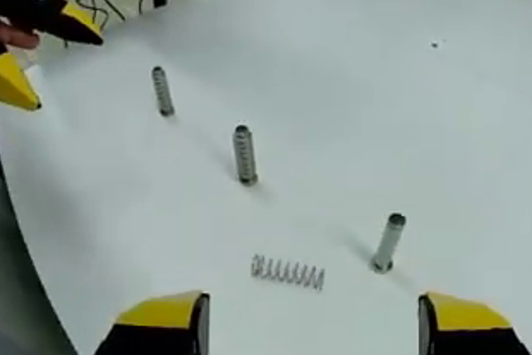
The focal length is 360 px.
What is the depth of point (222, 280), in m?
0.25
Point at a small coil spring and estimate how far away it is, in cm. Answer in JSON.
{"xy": [304, 275], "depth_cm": 25.2}
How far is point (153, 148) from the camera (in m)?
0.35
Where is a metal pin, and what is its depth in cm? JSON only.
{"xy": [397, 220], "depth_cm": 22.0}
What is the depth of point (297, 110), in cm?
39.8
